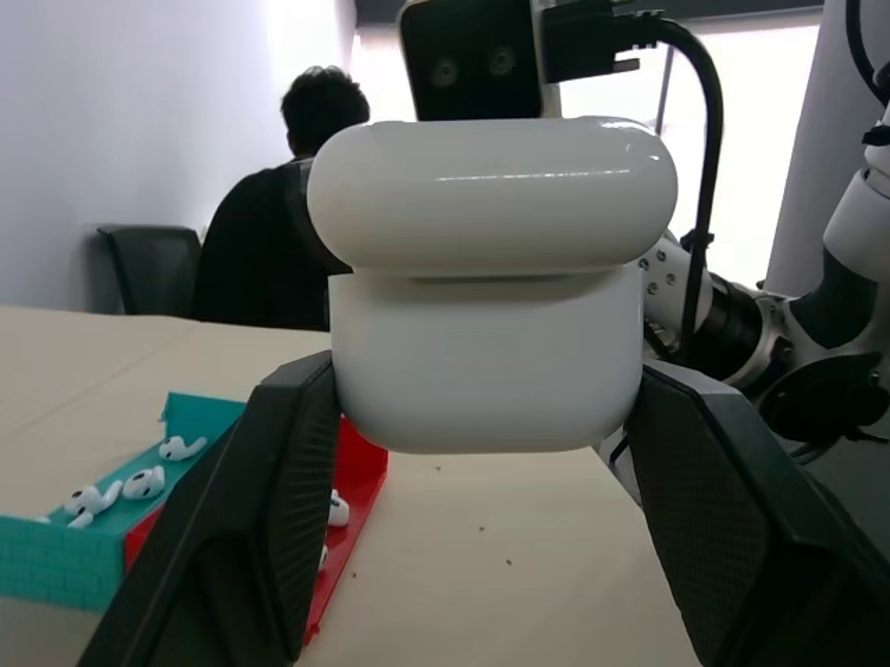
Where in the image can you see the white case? <486, 299>
